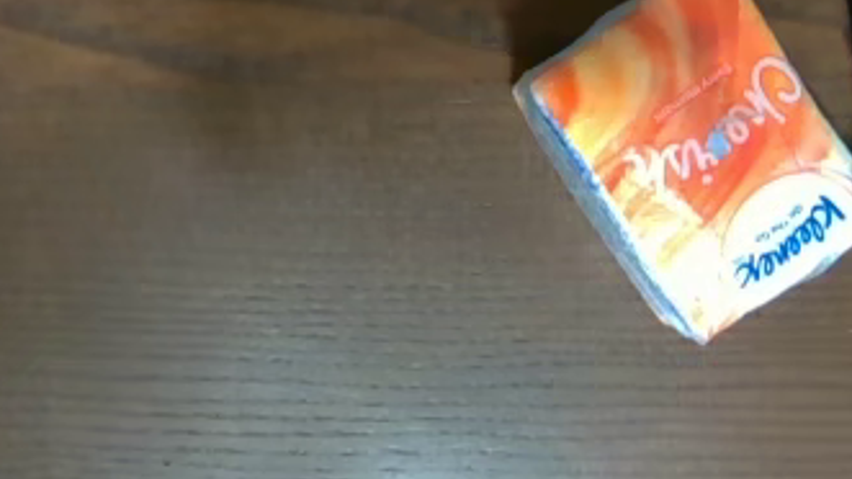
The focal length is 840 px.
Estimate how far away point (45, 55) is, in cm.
20.4
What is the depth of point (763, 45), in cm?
17.9
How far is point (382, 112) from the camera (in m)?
0.208
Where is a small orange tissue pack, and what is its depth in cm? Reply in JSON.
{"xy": [729, 199], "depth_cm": 18.2}
